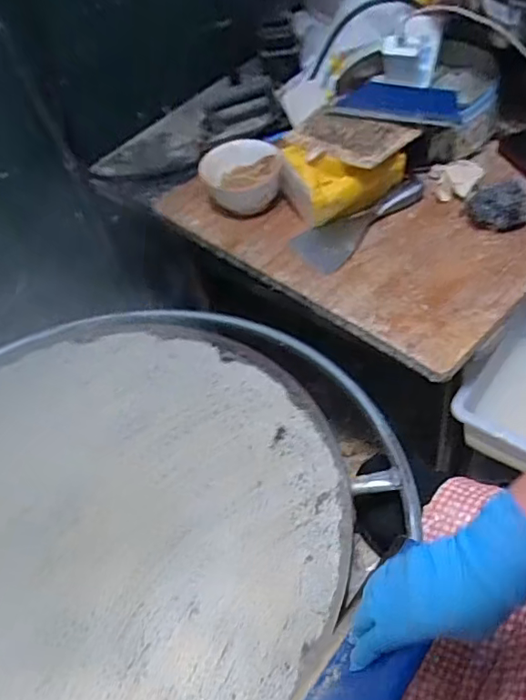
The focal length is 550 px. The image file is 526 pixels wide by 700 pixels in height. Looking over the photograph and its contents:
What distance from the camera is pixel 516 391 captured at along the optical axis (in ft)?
3.03

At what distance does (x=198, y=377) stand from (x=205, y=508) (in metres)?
0.18

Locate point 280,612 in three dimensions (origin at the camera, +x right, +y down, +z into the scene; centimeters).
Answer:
(1.5, 24.1, 46.5)

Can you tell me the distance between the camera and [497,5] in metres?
0.87

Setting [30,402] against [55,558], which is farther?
[30,402]

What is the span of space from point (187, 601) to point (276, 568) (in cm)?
8.7

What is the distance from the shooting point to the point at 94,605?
51.5 cm

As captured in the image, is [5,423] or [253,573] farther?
[5,423]

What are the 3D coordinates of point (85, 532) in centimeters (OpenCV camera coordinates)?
(-18.1, 19.4, 57.5)

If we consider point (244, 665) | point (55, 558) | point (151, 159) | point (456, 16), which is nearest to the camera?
point (244, 665)

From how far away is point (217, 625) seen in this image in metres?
0.47

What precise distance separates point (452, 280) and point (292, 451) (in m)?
0.34

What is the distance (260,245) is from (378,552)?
478mm

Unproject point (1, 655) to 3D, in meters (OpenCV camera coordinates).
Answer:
(-0.238, 0.284, 0.498)

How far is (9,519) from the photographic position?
59.8 centimetres

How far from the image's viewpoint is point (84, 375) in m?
0.72

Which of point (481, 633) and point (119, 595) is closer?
point (481, 633)

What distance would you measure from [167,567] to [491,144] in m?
0.80

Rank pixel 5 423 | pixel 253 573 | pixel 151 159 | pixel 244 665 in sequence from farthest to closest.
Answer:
pixel 151 159 > pixel 5 423 > pixel 253 573 > pixel 244 665

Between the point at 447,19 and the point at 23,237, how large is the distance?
0.83m

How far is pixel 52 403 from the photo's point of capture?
688 millimetres

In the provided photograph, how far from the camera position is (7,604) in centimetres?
53.4

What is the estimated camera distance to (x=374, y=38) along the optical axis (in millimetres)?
1117
